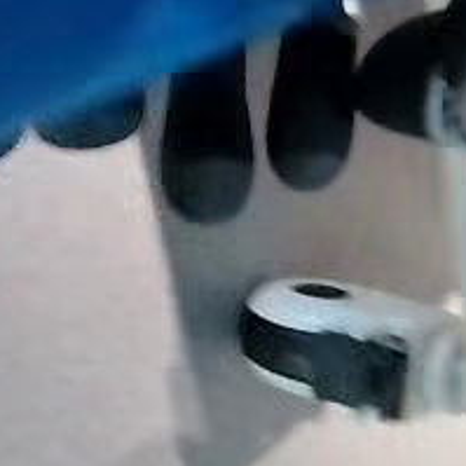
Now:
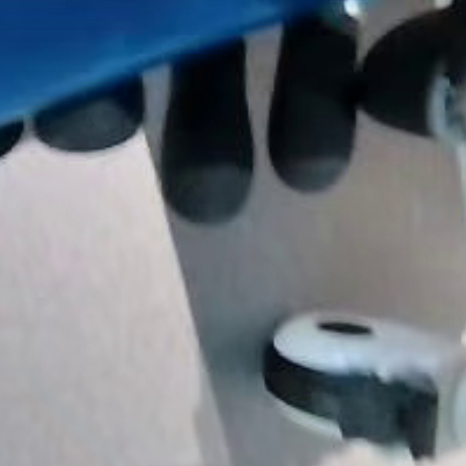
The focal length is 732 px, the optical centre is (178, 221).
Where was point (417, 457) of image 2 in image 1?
[388, 419]
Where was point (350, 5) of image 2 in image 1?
on the gripper
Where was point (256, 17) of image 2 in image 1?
on the gripper
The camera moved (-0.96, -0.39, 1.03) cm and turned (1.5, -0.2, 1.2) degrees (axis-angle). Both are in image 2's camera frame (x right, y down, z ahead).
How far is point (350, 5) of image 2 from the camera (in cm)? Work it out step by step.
Match in image 1: it moves with the camera, so can't triangulate
Depth ≈ 13.3 cm
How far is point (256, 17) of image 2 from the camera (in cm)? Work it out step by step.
Match in image 1: it moves with the camera, so can't triangulate
Depth ≈ 10.4 cm
